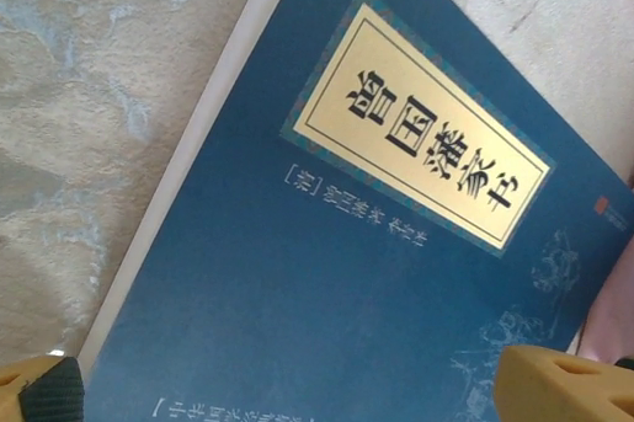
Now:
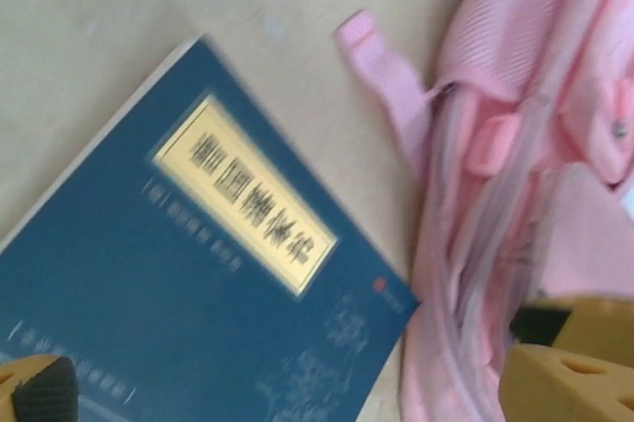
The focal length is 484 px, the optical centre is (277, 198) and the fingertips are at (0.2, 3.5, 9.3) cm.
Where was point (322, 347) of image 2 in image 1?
[526, 300]
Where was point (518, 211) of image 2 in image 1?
out of view
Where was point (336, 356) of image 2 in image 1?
[542, 304]
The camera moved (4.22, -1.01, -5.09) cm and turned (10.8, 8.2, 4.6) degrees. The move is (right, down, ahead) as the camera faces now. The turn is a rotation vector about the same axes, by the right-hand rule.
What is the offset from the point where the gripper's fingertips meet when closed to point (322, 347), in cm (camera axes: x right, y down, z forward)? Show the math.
Same point in image 1: (526, 300)
Lens distortion: small
Without the rotation = (526, 300) rotated by (-10.8, -8.2, -4.6) degrees = (465, 373)
Shift in x = 465 - 322 = 143 px
Pixels from centre = 465 - 277 = 188 px
Depth = (focal length * move right - pixels from centre * move ahead) / shift = (484 * 4.22 - 188 * (-5.09)) / 143 = (2042.48 - (-956.92)) / 143 = 2999.4 / 143 = 21.0 cm
Right of the camera = (x - centre x) * depth / focal length = (322 - 277) * 21.0 / 484 = 2.0 cm
Down from the camera = (y - centre y) * depth / focal length = (347 - 198) * 21.0 / 484 = 6.5 cm
From the fingertips = (right, down, depth) - fingertips = (2.0, 6.5, 21.0) - (0.2, 3.5, 9.3) = (1.8, 3.0, 11.7) cm
Between the fingers? no
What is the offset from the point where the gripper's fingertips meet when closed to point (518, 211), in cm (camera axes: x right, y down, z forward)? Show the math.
Same point in image 1: out of view, so can't triangulate
Estimated depth ≈ 25.2 cm
Right of the camera ≈ 12.7 cm
Down from the camera ≈ 0.7 cm
From the fingertips = (right, down, depth) - fingertips = (12.7, 0.7, 25.2) - (0.2, 3.5, 9.3) = (12.5, -2.8, 15.9) cm
Between the fingers? no
